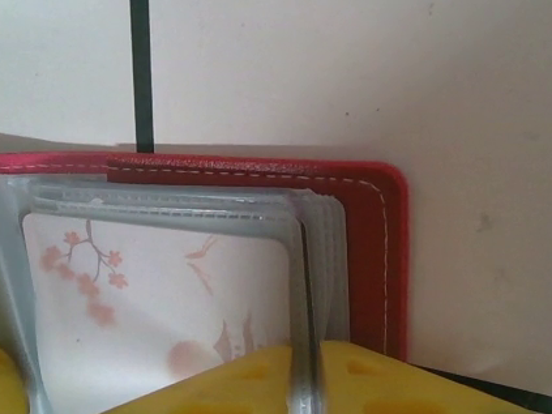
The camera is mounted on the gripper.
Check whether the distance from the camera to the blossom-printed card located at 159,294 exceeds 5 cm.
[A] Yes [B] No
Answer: [A]
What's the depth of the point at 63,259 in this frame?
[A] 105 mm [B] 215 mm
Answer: [A]
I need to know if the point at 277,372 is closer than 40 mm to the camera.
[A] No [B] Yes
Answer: [A]
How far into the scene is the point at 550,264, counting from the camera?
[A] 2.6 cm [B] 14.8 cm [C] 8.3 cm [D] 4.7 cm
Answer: [C]
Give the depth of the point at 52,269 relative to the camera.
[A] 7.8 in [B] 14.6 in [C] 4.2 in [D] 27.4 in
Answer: [C]
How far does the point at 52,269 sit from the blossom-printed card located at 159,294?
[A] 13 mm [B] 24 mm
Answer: [B]
